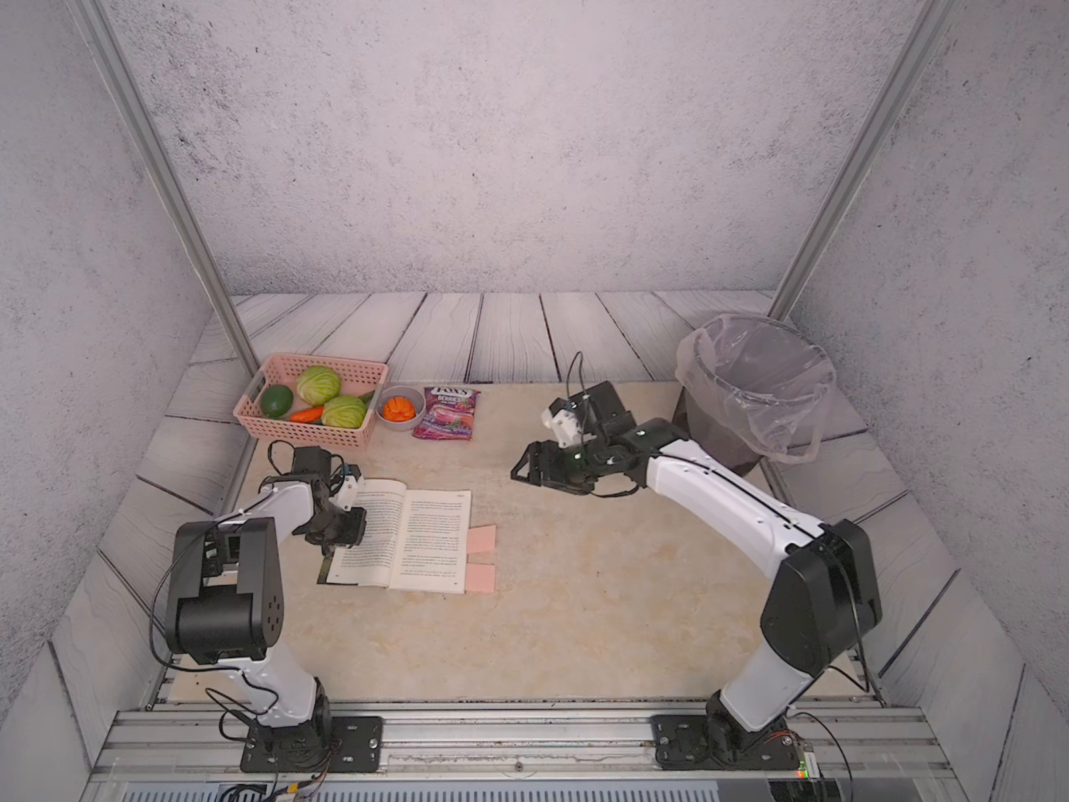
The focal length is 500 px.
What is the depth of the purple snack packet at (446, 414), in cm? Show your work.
True span: about 11.7 cm
Endpoints: (420, 411), (472, 416)
Apparent span = sqrt((472 - 420)^2 + (416 - 411)^2) = 52 px
Distance = focal length * true span / apparent span = 500 * 11.7 / 52 = 112.5 cm
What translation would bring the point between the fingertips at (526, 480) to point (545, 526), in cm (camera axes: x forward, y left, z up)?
14.6, -5.3, -10.8
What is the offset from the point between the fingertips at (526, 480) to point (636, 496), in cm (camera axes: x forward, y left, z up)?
-14.7, -13.7, -0.4
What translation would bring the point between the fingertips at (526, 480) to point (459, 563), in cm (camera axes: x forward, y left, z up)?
7.8, 11.4, -16.1
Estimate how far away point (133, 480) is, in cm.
80.8
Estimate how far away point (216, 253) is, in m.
1.008
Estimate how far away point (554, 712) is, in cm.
78.0
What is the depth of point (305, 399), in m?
1.154
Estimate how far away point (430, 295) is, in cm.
108.5
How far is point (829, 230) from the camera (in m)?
0.943
